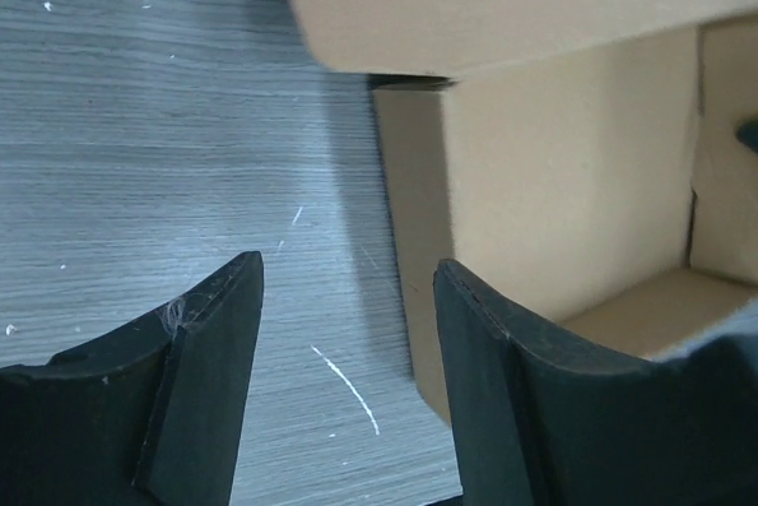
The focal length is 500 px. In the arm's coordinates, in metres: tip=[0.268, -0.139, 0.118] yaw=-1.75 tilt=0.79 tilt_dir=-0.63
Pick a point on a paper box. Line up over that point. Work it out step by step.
Paper box: at (554, 175)
Spot straight below the gripper: (258, 199)
Offset right in the picture ≈ 0.184 m
Offset up in the picture ≈ 0.005 m
Picture right, in the arm's axes = (cos(yaw), sin(yaw)) = (cos(-1.75), sin(-1.75)) = (-0.178, -0.984)
Picture up, in the arm's axes = (-sin(yaw), cos(yaw)) = (0.984, -0.178)
Move = offset right × picture right + offset up × picture up = 0.184 × (-0.178, -0.984) + 0.005 × (0.984, -0.178) = (-0.028, -0.182) m
Goal = tip + move = (0.268, -0.139) + (-0.028, -0.182) = (0.240, -0.321) m
Distance to move = √((-0.028)² + (-0.182)²) = 0.184 m
Lined up before the move (within 0.02 m)? 0.184 ≥ 0.02, so no
